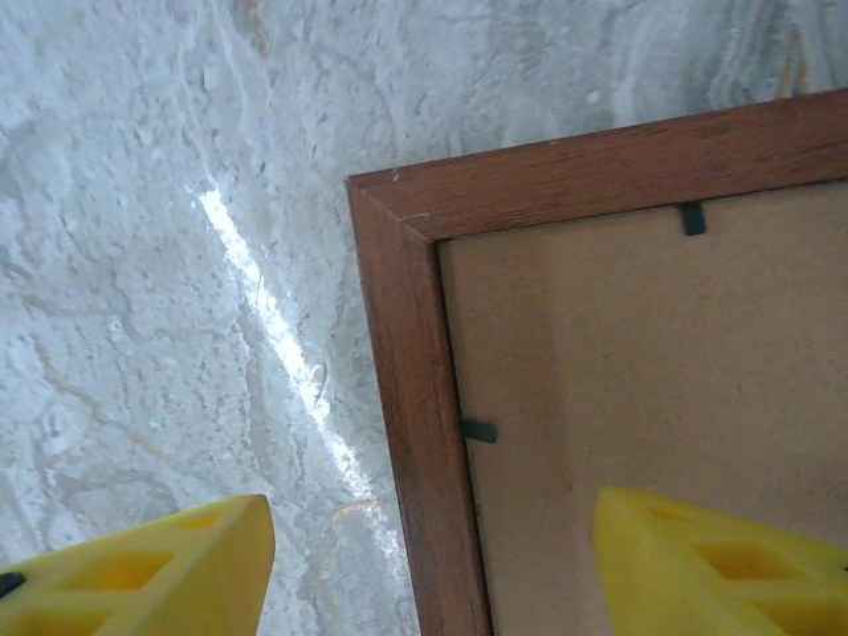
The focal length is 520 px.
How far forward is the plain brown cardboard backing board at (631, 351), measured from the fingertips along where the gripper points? 27 mm from the fingertips.
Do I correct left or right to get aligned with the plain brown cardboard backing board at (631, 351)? Right, as far as I can tell.
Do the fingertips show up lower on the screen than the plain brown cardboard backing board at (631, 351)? Yes.
